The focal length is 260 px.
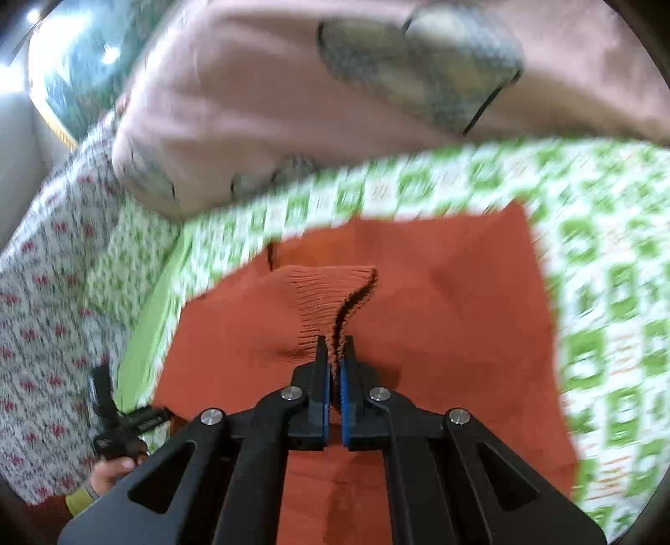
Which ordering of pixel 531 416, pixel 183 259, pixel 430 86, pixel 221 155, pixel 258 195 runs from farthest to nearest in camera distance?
pixel 183 259
pixel 258 195
pixel 221 155
pixel 430 86
pixel 531 416

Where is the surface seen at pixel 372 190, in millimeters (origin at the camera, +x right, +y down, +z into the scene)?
(50, -106, 300)

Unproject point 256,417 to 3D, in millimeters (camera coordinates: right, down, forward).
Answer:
(-23, 42, 67)

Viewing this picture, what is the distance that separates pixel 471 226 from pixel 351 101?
197mm

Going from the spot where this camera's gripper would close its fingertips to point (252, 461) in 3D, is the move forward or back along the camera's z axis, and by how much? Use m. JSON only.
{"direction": "back", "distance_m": 0.079}

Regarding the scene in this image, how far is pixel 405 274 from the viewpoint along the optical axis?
0.226 metres

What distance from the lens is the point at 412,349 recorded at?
192mm

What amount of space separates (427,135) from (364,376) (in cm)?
29.1

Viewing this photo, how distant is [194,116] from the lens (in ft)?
0.984

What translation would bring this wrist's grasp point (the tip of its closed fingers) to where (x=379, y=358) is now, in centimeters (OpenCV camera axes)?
(3.7, 3.0, 7.1)

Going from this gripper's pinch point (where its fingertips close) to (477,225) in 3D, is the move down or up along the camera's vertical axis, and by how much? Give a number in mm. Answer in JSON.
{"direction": "up", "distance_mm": 81}

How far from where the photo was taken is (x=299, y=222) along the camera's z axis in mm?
350

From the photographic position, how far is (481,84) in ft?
0.593

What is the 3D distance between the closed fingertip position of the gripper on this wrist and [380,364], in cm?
8.5

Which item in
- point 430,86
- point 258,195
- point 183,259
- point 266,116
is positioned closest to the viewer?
point 430,86

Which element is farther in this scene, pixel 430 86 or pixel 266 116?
pixel 266 116

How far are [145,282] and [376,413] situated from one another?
733mm

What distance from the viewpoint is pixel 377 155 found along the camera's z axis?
0.309 m

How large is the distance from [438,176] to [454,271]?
0.125 meters

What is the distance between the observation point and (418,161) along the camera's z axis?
0.280m

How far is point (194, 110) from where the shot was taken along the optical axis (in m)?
0.291

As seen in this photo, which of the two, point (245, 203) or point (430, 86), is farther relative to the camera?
point (245, 203)

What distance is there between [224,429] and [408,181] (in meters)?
0.292

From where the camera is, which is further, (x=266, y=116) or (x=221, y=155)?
(x=221, y=155)

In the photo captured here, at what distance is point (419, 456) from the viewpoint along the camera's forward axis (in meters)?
0.053

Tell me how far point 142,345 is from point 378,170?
63.9 cm

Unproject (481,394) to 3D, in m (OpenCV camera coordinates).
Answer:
(0.105, 0.082, 0.146)
